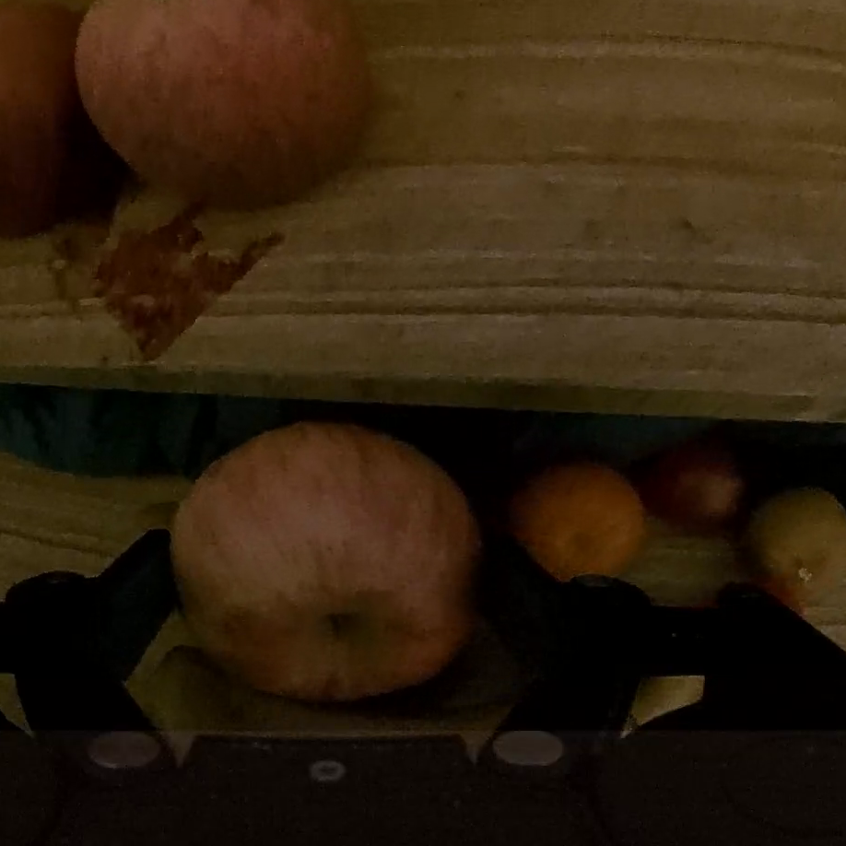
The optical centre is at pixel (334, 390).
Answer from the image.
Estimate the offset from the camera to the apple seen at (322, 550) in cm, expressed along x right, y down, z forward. [-0.1, 2.7, 11.0]
